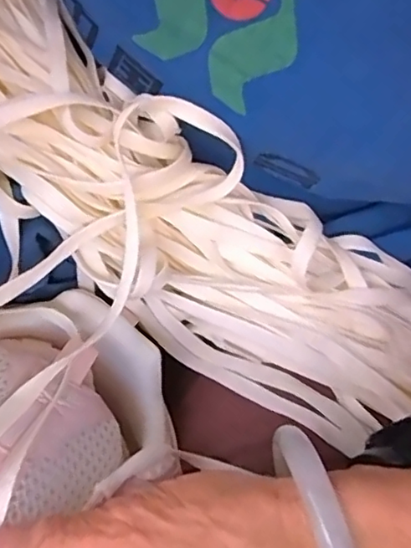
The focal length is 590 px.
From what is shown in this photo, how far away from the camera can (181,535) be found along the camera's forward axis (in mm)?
173

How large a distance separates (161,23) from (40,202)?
0.316 feet

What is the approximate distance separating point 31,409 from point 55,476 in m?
0.028

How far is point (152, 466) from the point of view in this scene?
0.234 metres

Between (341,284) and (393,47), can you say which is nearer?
(393,47)

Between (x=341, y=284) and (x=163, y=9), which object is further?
(x=341, y=284)

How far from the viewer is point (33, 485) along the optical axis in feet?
0.726

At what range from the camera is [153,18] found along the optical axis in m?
0.241

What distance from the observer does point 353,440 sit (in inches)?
10.69

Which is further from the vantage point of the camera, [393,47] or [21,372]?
[21,372]

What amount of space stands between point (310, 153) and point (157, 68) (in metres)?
0.077

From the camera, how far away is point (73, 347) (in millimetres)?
270

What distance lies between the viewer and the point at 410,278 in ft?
1.026

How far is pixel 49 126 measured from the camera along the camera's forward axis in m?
0.269

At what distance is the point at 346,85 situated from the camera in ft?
0.759

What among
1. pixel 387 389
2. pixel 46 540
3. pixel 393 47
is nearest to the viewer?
pixel 46 540

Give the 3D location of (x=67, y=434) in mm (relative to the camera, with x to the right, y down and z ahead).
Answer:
(-57, 65, 240)

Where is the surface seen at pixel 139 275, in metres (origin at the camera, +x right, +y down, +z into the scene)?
(-0.030, 0.000, 0.261)

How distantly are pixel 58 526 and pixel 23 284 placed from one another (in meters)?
0.100

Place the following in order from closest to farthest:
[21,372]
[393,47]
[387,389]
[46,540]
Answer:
[46,540]
[393,47]
[21,372]
[387,389]

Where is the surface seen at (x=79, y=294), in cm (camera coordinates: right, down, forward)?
(-6.3, 1.0, 29.0)

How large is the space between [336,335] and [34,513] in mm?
157

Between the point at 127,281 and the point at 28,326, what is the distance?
0.064 meters
